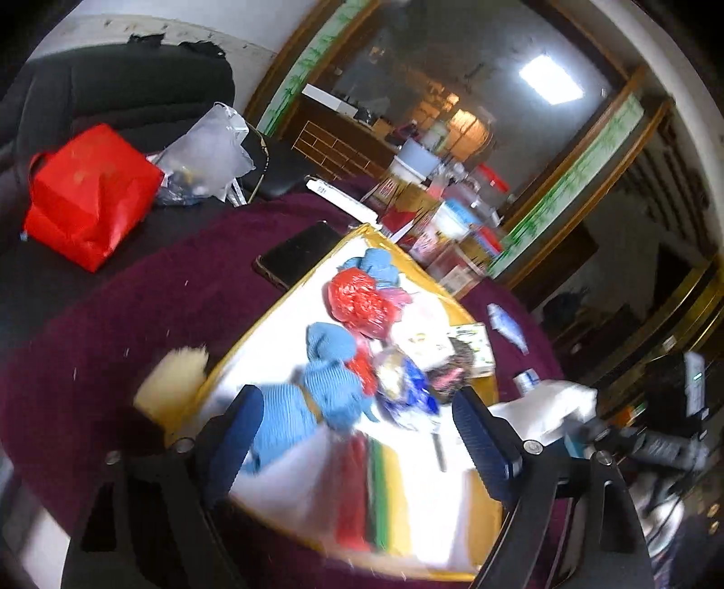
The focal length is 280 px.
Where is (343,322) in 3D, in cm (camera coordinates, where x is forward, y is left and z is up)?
(24.1, 1.2, -0.9)

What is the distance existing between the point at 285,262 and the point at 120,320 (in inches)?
6.45

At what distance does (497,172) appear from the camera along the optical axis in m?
1.19

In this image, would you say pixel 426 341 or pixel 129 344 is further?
pixel 426 341

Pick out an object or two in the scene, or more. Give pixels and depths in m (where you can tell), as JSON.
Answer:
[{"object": "red bag", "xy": [91, 195]}, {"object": "maroon tablecloth", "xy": [136, 290], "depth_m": 0.147}]

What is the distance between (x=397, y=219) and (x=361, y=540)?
431 millimetres

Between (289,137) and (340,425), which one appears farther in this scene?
(289,137)

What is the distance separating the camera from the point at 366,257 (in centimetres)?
27.4

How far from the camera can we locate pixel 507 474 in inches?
2.52

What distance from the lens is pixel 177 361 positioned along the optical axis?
0.423 ft

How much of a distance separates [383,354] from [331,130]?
1295 millimetres

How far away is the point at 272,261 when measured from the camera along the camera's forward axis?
0.25 metres

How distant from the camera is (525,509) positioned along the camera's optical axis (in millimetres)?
46

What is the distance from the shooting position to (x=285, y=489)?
130 millimetres

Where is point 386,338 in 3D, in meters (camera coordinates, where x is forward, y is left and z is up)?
(0.239, -0.024, -0.023)

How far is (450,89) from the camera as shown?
3.350 ft

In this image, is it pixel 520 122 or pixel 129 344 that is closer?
pixel 129 344

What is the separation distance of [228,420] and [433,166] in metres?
0.48
